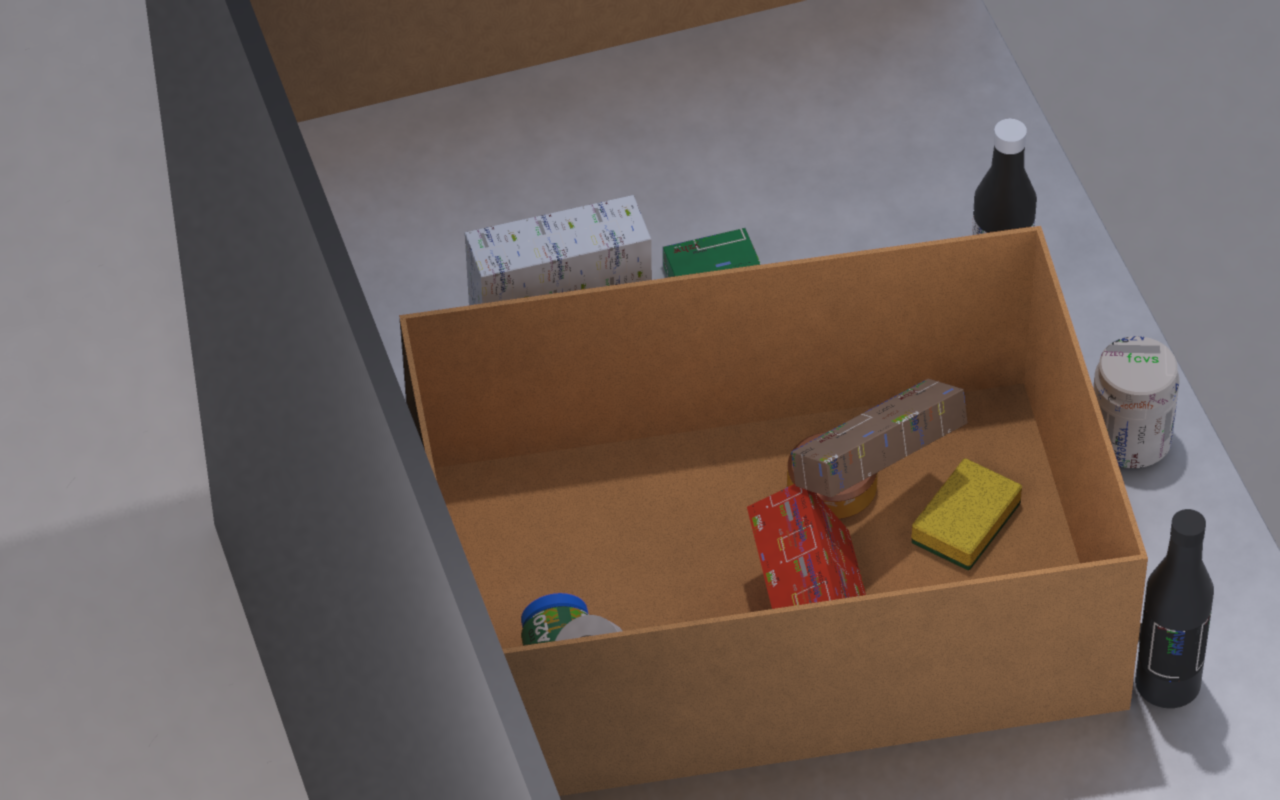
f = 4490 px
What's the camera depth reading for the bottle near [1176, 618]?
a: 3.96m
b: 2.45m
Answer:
a
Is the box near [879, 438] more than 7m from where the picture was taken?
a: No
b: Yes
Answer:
a
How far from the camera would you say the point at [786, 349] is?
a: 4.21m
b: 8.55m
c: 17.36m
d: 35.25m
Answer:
a
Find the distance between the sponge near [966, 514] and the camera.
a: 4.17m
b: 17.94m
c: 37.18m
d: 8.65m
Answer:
a
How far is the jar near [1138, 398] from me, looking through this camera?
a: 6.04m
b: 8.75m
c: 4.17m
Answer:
c
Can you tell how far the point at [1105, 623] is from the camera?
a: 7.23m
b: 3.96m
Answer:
b
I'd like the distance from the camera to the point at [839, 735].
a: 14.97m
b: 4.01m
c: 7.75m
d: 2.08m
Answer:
b
